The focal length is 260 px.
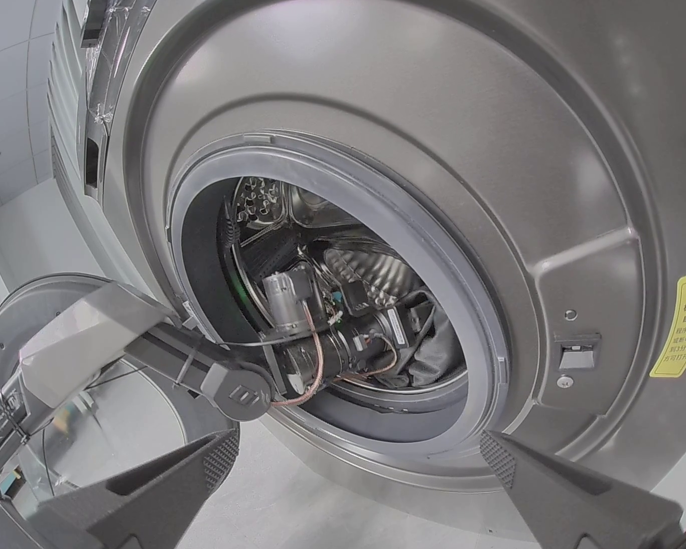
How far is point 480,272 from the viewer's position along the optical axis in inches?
4.00

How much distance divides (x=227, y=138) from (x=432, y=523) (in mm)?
617

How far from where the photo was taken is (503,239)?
91 millimetres

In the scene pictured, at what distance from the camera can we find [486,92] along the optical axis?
6.7 cm

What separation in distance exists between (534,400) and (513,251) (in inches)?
3.67

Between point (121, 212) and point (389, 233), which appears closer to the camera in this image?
point (389, 233)

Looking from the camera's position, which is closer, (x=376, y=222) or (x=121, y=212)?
(x=376, y=222)

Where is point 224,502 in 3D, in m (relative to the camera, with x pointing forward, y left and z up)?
(0.545, 0.354, -0.644)

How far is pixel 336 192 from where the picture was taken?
0.367 feet

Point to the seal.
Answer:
(473, 320)

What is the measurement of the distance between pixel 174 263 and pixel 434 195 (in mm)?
262

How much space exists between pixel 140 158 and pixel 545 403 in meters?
0.35

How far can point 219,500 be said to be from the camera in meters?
0.55

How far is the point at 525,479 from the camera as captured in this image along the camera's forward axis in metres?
0.05

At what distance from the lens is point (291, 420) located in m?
0.35

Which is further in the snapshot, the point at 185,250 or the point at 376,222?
the point at 185,250

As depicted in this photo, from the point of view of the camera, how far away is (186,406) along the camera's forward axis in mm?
308

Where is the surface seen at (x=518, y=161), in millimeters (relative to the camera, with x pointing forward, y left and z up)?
(73, -57, 39)
